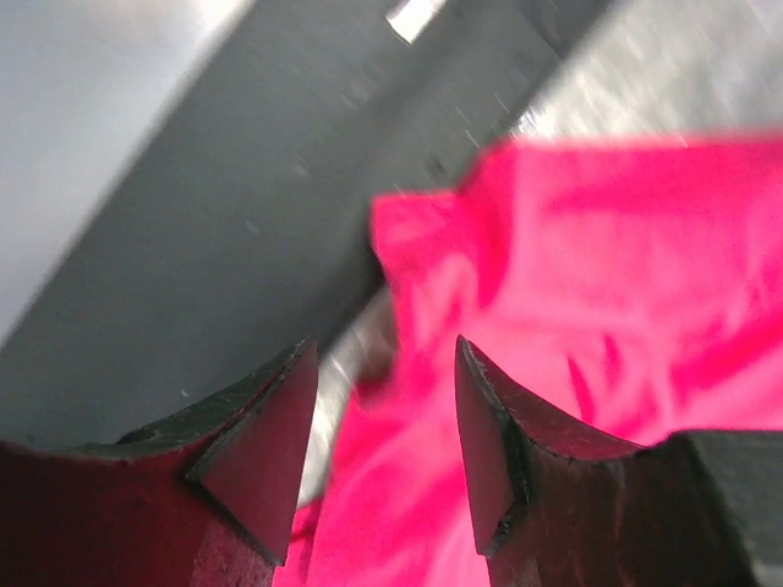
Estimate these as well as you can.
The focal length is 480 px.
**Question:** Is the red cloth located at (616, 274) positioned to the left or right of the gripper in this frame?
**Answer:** Right.

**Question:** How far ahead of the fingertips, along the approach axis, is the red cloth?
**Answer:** Roughly 0.084 meters.

